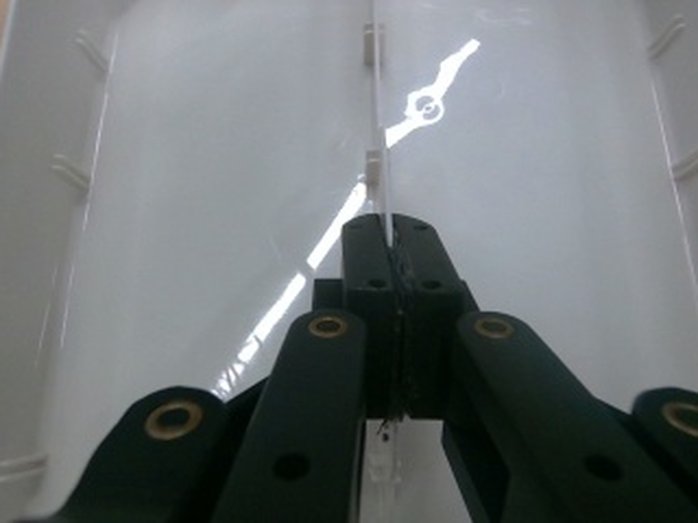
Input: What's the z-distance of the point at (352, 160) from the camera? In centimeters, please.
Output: ~17.7 cm.
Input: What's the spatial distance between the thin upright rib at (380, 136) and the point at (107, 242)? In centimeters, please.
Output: ~10.8 cm.
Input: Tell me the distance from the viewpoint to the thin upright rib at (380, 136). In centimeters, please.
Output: ~17.4 cm.
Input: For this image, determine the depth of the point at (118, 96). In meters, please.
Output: ~0.190 m.
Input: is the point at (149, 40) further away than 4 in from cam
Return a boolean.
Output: True
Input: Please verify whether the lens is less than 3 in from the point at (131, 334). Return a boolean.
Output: False
